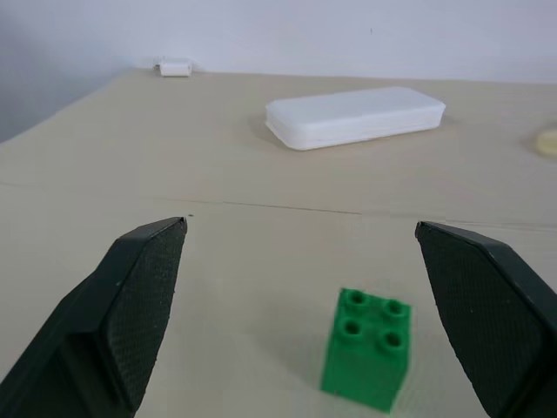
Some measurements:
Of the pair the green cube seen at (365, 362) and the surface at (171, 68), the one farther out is the surface at (171, 68).
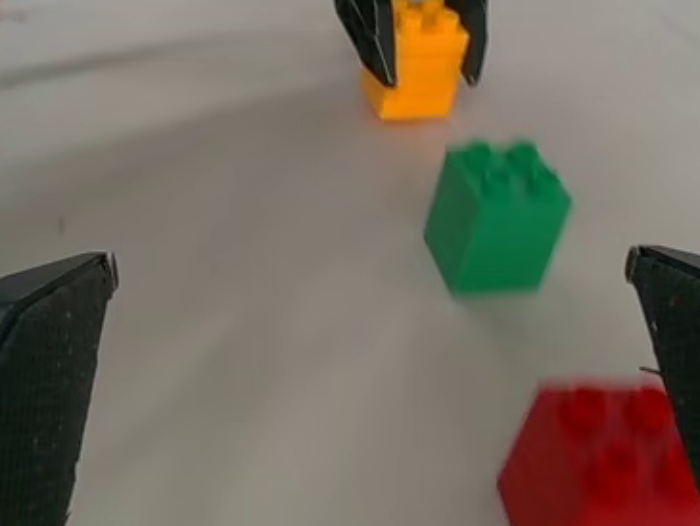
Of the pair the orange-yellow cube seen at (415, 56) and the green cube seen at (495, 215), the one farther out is the orange-yellow cube.
